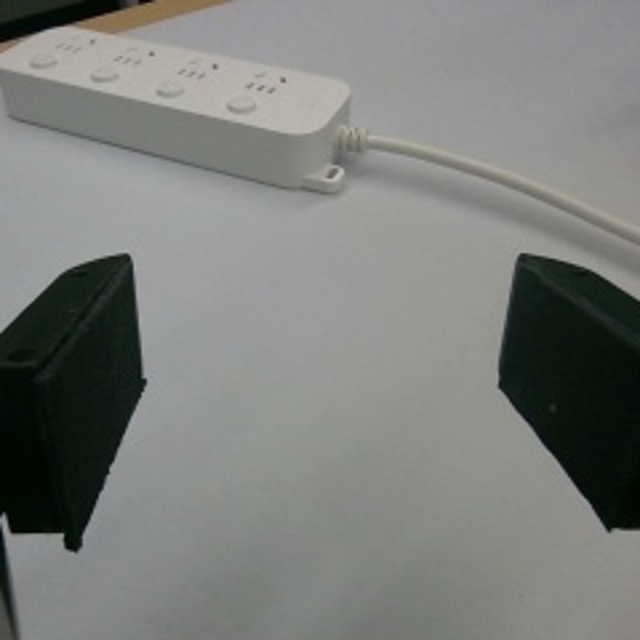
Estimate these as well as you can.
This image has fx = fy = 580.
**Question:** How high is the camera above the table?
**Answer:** Around 16.7 cm.

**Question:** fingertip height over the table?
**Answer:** Around 8.6 cm.

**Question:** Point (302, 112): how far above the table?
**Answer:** Around 3.1 cm.

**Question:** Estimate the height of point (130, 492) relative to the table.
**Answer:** Around 0.0 cm.

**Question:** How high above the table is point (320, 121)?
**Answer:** Around 3.1 cm.

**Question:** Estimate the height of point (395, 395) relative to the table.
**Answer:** Around 0.0 cm.

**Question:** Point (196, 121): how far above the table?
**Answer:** Around 2.7 cm.

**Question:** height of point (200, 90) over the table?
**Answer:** Around 3.2 cm.

